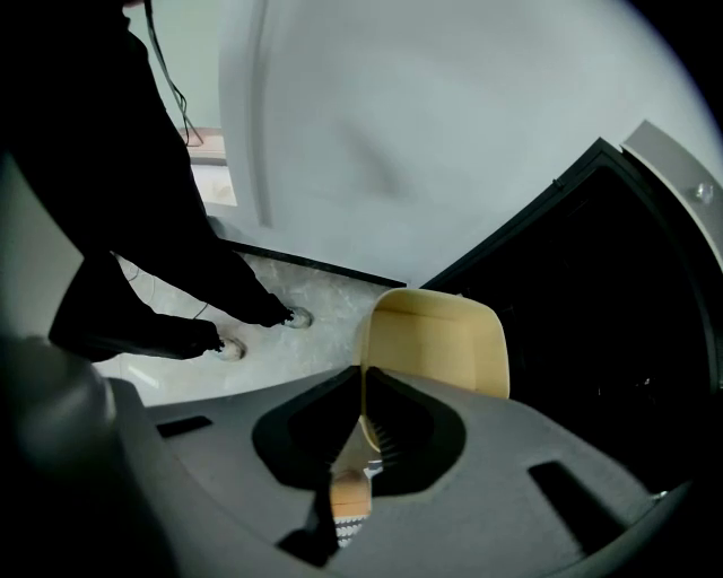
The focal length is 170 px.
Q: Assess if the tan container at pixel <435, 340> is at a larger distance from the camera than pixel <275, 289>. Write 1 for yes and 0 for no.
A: 0
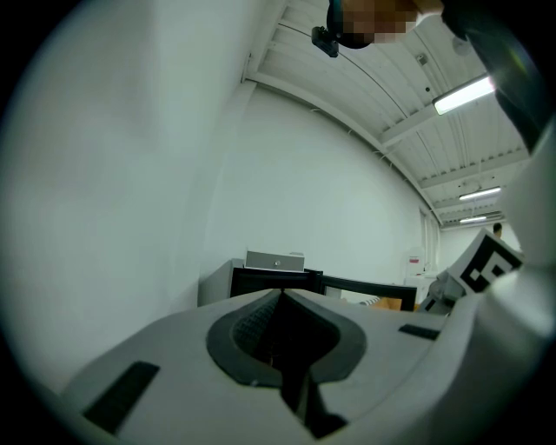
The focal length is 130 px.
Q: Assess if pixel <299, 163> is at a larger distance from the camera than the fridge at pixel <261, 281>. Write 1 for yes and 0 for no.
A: 1
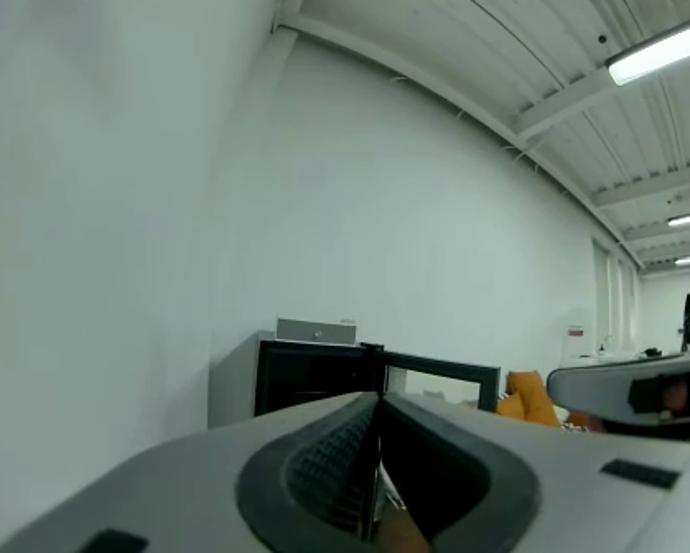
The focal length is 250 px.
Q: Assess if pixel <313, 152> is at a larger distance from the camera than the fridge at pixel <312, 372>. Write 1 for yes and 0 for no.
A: 1
